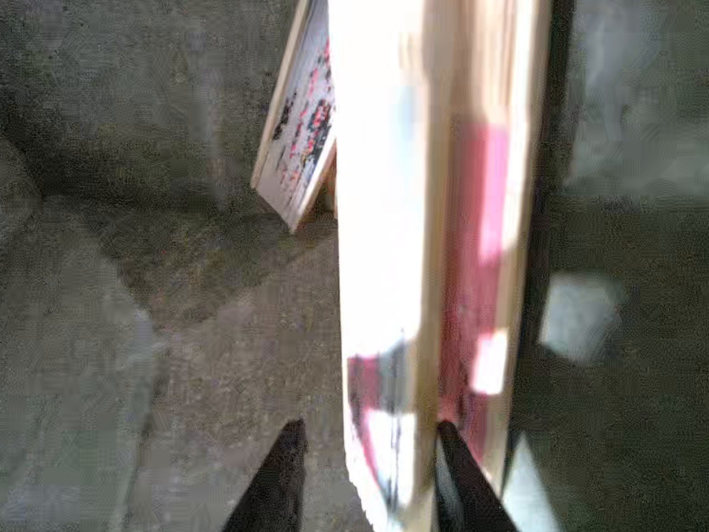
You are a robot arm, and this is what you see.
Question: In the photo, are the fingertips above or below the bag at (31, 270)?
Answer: below

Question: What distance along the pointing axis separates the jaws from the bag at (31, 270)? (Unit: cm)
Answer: 6.4 cm

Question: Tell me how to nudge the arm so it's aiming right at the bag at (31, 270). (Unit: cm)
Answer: 13.4 cm to the left / 0.5 cm up

